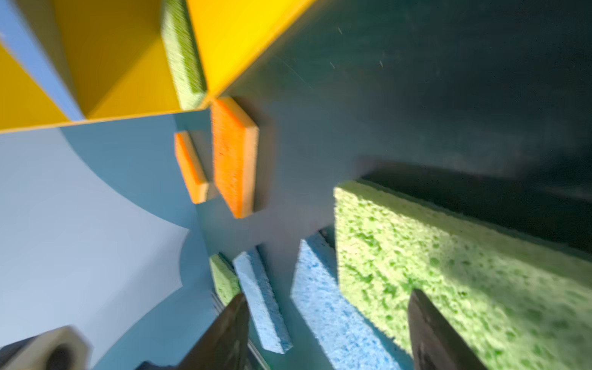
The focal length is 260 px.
**Please determine how far apart the spot at pixel 514,361 and the green sponge at 489,285 are.**
The distance is about 2.7 centimeters.

**Please determine how far apart the spot at pixel 523,266 and the spot at pixel 471,124 are.**
The distance is about 5.1 centimeters.

**Please determine how far apart the spot at pixel 247,244 and the spot at pixel 389,244 are.**
The distance is about 27.7 centimeters.

**Please determine how far apart the spot at pixel 577,336 and the spot at pixel 507,211 are.**
The distance is about 3.9 centimeters.

**So is the spot at pixel 577,336 further from the camera than 5 centimeters, would you say? True or false?**
True

**Camera distance of the green sponge at 489,285?**
Estimated at 8.9 centimeters.

**what is distance of the spot at pixel 507,211 to the camera**
Around 9.4 centimeters.

